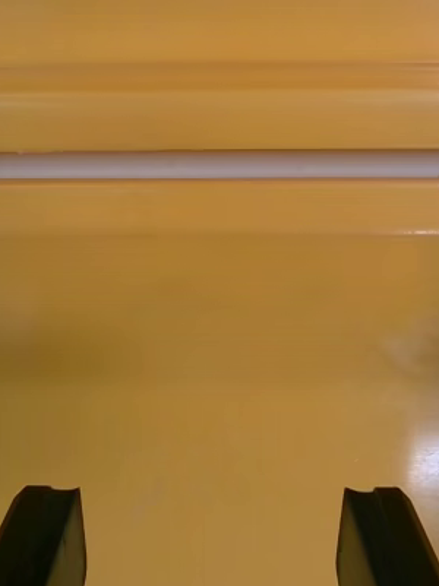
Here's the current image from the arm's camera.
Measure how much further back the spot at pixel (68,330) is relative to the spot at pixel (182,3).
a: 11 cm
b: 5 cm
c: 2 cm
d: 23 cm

b

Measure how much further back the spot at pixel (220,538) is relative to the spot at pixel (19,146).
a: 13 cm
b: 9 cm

a

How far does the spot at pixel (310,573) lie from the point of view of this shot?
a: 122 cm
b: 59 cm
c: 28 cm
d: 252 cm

c

